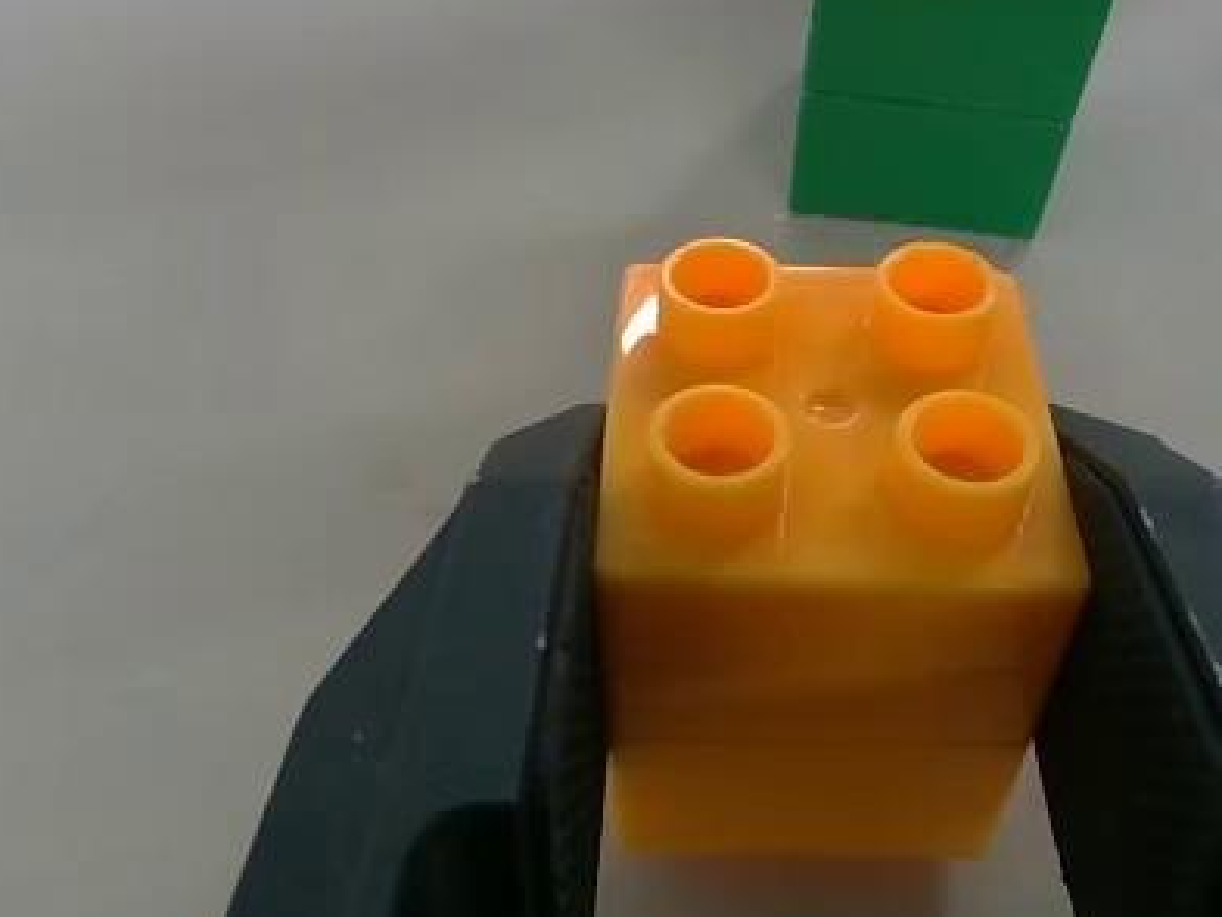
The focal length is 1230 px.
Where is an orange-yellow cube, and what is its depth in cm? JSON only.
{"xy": [834, 554], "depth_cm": 7.7}
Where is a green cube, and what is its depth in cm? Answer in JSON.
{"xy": [949, 26], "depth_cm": 13.9}
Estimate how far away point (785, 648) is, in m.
0.080
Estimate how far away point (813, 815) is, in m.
0.097
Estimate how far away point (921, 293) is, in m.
0.091
